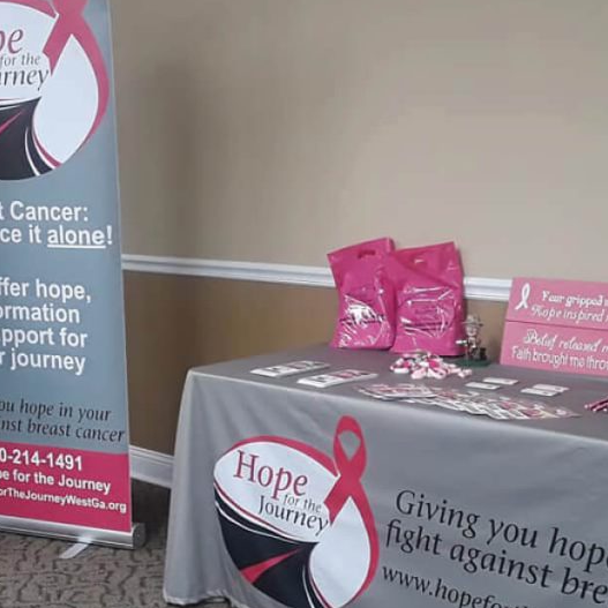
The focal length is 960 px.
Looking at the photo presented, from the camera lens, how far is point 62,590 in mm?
2721

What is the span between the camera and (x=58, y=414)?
3.03 m

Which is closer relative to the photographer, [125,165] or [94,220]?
[94,220]

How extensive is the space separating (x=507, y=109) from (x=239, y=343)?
1.28 metres

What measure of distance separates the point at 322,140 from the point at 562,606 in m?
1.70

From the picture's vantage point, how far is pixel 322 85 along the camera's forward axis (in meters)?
3.08

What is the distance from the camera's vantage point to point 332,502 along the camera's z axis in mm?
2278

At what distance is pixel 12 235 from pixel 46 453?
2.31 ft

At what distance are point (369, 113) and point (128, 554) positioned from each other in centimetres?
157

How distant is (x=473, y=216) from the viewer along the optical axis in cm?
277

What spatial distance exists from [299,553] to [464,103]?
1343 mm

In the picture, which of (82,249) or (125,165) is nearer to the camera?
(82,249)

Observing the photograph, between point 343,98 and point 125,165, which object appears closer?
point 343,98

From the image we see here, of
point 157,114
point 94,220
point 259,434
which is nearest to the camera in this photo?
point 259,434

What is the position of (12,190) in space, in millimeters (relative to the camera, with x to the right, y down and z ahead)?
(-904, -349, 2974)

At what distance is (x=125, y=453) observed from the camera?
2.97 meters

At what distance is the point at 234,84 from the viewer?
332 centimetres

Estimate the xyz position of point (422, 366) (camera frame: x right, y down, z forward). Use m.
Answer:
(0.31, 0.16, 2.48)

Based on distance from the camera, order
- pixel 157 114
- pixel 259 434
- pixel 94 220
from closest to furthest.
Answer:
pixel 259 434, pixel 94 220, pixel 157 114

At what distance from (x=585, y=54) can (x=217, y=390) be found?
1296mm

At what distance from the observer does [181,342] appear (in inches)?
144

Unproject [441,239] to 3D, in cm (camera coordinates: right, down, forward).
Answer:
(40, -19, 284)

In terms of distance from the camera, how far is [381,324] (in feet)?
9.17
